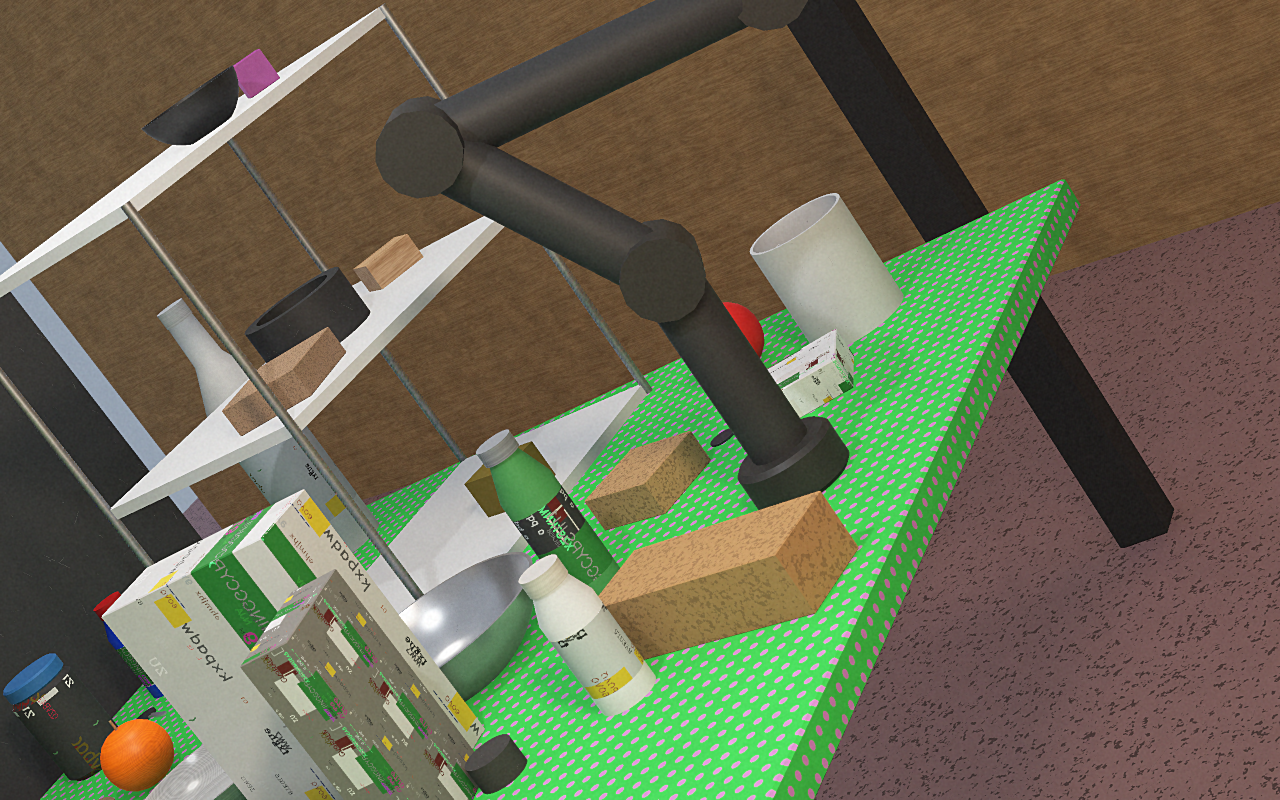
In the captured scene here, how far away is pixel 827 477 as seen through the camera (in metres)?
1.526

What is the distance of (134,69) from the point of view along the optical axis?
5.771 meters

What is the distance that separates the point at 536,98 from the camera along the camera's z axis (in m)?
1.487

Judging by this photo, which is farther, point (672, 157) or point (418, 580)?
point (672, 157)

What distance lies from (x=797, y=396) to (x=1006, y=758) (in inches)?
54.09

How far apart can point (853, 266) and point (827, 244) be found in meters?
0.030

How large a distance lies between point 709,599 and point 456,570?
509mm

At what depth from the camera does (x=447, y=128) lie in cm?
144.9

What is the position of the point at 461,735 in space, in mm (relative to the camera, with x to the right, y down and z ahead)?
(-120, 225, 1449)

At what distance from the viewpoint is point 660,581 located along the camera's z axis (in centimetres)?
142.1

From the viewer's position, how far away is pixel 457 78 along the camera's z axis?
5.105 metres

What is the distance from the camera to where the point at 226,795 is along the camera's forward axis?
5.438 ft

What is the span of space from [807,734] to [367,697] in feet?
1.009

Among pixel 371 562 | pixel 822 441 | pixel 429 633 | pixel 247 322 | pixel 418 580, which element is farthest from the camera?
pixel 247 322

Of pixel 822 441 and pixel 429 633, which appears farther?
pixel 429 633

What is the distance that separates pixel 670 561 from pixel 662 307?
0.178 metres

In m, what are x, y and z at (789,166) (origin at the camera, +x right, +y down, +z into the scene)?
(0.325, -0.508, 4.694)

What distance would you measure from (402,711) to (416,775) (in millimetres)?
44

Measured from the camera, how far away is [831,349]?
1.701 metres

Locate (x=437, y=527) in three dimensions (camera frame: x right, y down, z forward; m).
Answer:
(-0.189, 0.119, 2.015)

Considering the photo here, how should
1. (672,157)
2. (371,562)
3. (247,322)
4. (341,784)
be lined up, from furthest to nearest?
(247,322) → (672,157) → (371,562) → (341,784)

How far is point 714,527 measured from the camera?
4.750 ft
